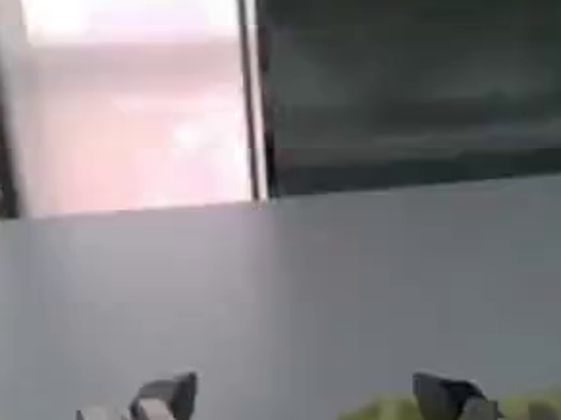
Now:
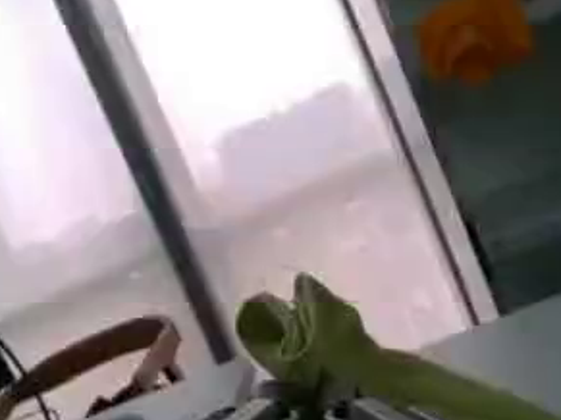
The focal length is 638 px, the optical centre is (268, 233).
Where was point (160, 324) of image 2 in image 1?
out of view
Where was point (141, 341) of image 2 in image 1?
out of view
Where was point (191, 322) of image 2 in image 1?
out of view
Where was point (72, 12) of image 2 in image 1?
out of view
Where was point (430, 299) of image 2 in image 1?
[225, 196]
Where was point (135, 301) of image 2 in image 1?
out of view
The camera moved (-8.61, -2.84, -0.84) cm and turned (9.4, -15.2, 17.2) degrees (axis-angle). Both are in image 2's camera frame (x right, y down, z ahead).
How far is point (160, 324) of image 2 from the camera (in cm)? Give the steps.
In image 1: out of view, so can't triangulate
Depth ~ 172.5 cm
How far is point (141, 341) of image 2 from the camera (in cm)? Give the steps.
In image 1: out of view, so can't triangulate
Depth ~ 179.2 cm
